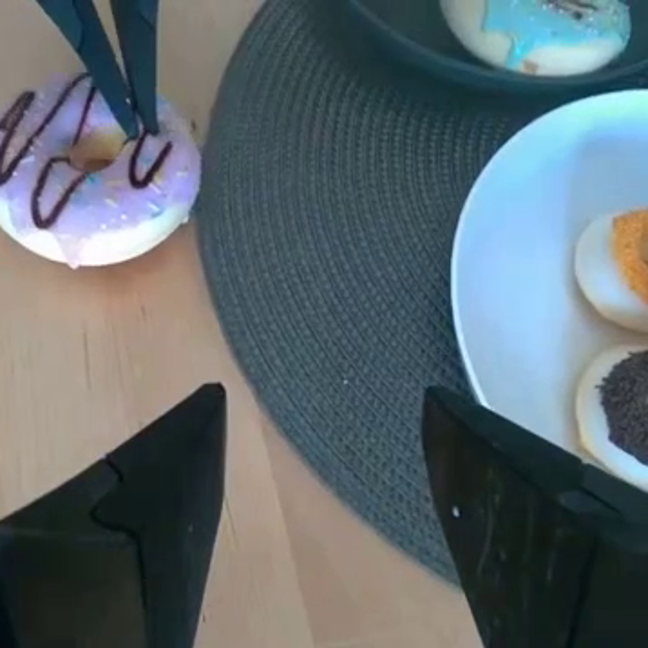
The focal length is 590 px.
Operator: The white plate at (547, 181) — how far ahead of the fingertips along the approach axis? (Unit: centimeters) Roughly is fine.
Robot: around 16 cm
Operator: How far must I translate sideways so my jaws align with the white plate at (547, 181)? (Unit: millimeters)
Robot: right 104 mm
